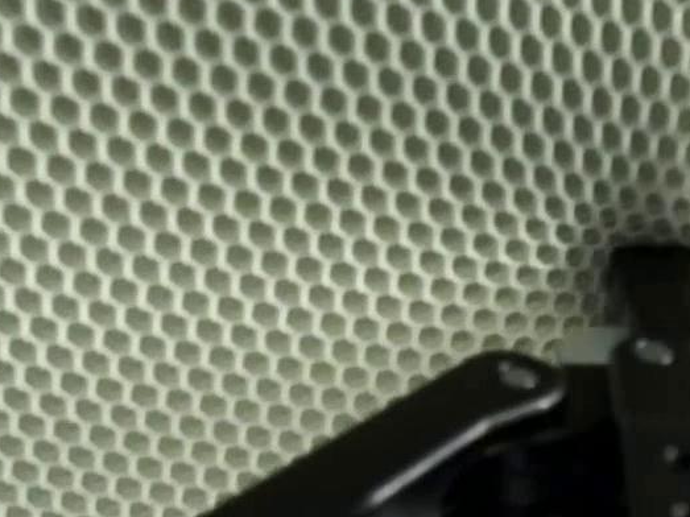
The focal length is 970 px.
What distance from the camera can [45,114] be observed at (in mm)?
153

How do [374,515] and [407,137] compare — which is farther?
[407,137]

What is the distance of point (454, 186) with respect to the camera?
0.524ft

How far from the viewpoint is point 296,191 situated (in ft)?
0.53

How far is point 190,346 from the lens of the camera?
0.17 meters

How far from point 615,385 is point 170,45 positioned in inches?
3.29

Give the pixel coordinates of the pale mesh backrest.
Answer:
[190,132]

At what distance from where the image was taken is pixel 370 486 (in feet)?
0.33

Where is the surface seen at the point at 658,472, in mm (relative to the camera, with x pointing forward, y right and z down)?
(92, 31, 21)

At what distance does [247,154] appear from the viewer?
6.19 inches

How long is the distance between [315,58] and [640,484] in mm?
86

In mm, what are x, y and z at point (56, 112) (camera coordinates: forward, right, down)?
(155, -44, -23)

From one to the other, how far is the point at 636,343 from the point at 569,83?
4.8cm

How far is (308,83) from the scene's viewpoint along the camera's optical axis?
0.496 feet

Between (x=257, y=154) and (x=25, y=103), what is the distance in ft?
0.12

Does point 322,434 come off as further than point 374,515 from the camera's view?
Yes

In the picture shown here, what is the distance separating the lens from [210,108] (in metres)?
0.15
